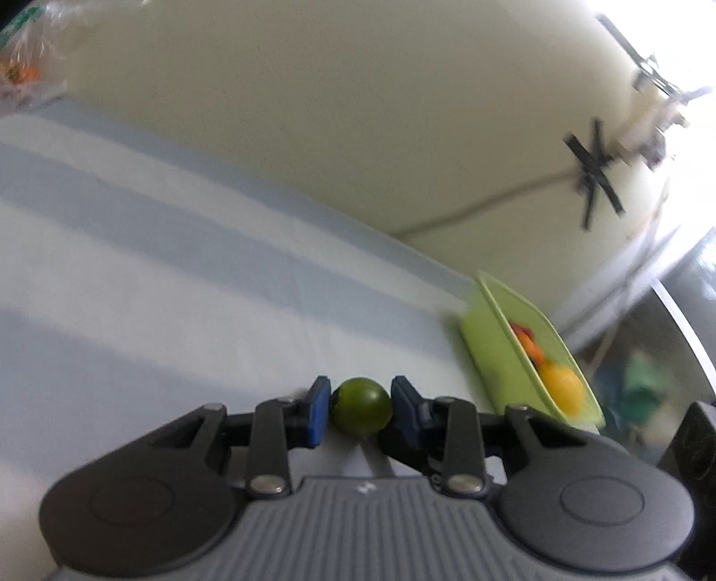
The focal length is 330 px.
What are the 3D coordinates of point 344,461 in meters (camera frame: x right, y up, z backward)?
(-0.011, -0.074, -0.148)

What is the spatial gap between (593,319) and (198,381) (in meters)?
0.712

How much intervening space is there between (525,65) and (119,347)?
413mm

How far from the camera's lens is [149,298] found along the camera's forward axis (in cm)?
13.6

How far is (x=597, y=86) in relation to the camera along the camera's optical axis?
0.272 meters

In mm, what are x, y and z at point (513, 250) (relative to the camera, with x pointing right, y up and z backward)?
(225, 85, -472)

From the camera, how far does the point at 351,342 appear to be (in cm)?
21.2

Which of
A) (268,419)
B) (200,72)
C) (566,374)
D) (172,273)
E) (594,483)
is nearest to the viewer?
(594,483)

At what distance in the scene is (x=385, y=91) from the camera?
0.270 m

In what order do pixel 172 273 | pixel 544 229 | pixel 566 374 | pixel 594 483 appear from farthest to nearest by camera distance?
1. pixel 544 229
2. pixel 566 374
3. pixel 172 273
4. pixel 594 483

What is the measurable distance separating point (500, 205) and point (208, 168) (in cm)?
35.0

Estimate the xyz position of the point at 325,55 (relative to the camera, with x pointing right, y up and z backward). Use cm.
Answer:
(-3.6, 22.2, -23.3)

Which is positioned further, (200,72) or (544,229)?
(544,229)

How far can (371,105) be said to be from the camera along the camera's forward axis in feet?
0.916

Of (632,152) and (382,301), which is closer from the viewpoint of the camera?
(382,301)

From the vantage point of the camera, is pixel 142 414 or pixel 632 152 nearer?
pixel 142 414

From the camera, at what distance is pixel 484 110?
0.977 feet

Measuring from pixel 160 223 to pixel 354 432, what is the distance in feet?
0.540

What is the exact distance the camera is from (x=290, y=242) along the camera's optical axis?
0.250m

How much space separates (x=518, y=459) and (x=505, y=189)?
39.1 centimetres

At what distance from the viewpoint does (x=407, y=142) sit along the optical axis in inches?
12.48

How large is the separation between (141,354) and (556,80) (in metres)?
0.446

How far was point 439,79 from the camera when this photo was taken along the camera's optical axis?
10.50 inches
